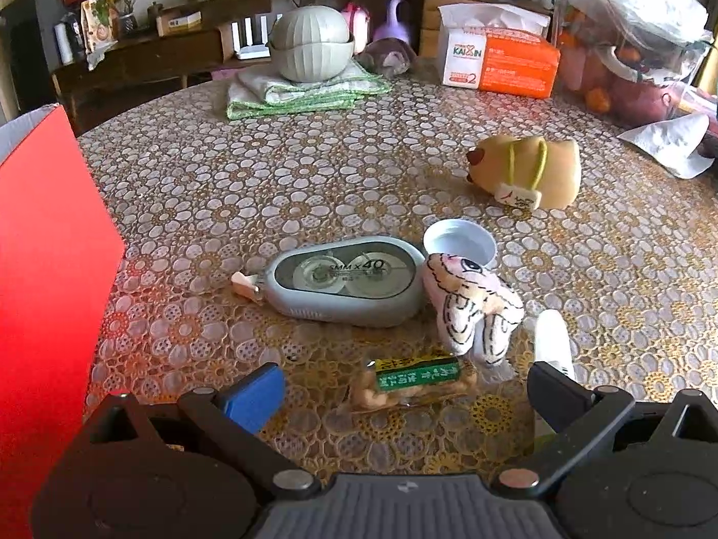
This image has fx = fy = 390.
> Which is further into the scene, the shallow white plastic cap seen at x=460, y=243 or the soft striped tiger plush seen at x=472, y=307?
the shallow white plastic cap
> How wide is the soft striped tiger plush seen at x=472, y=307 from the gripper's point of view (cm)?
4.0 cm
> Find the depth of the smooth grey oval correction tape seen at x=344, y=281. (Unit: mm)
178 mm
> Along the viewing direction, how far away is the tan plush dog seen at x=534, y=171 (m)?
0.216 m
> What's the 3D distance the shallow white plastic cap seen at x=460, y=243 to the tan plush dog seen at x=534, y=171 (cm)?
6.6 cm
